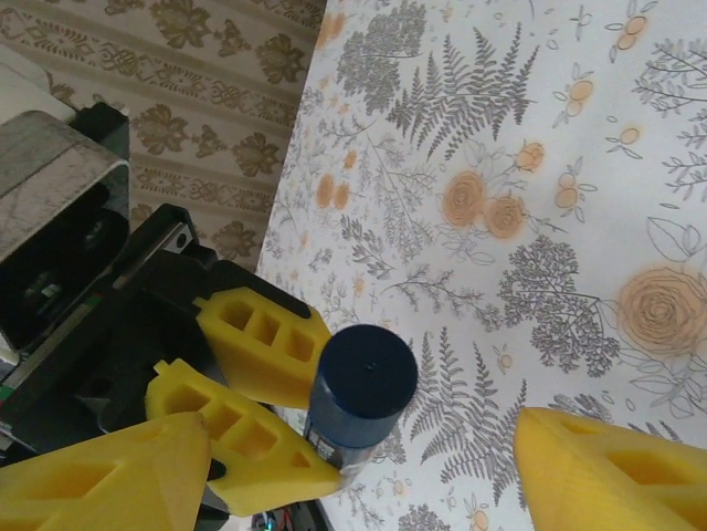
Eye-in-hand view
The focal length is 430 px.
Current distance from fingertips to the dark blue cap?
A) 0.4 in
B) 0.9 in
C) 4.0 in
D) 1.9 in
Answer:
A) 0.4 in
